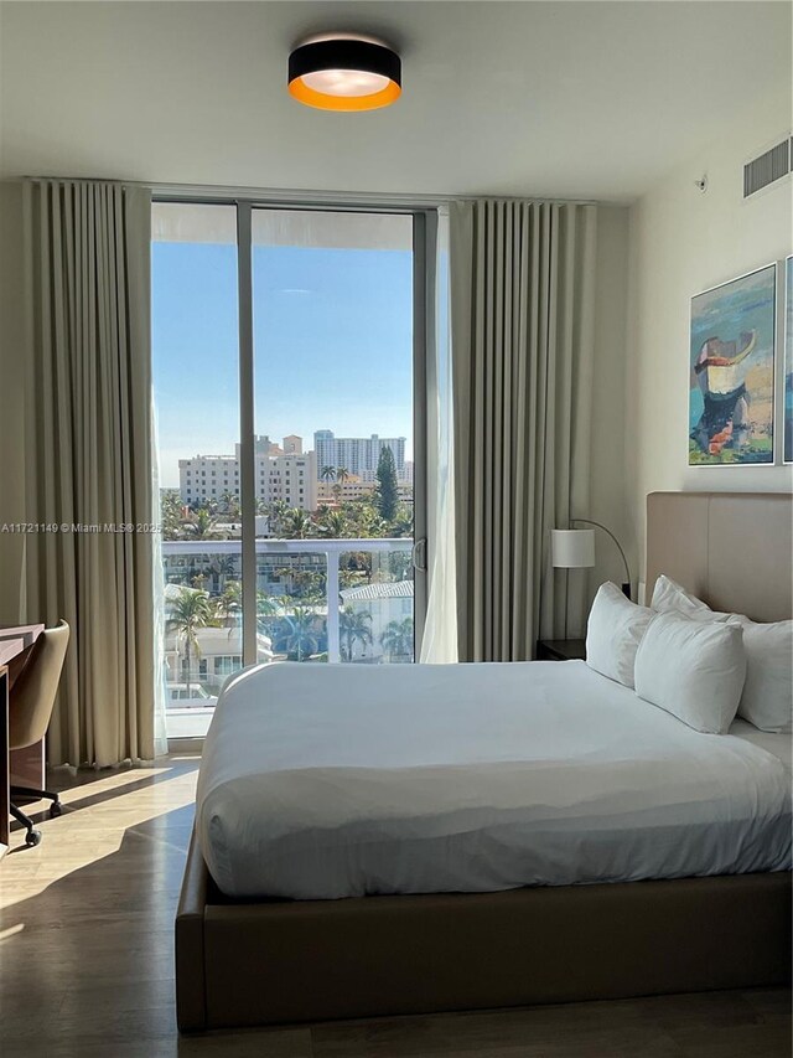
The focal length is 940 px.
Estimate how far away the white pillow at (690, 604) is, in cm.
382.6
